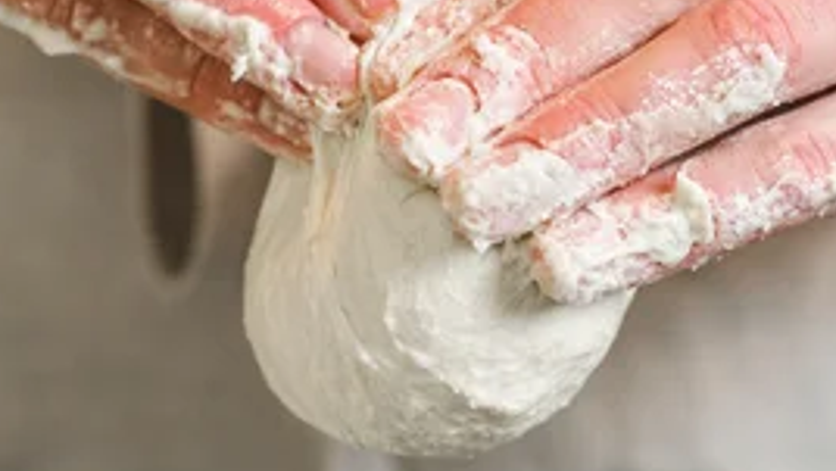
1. Need to know if the spot at <269, 463> is further from the camera than the ball of dough at <403, 313>.
yep
2. Give me the depth of the spot at <354, 185>.
about 47.5 centimetres
3. If you stretched a string from the ball of dough at <403, 313> straight to the spot at <95, 20>, how long would it be?
about 6.5 centimetres
4. Tell me the distance from the camera to the spot at <95, 20>.
about 49.3 centimetres
5. How far off is the spot at <57, 235> from whoever took this picture?
about 63.5 centimetres
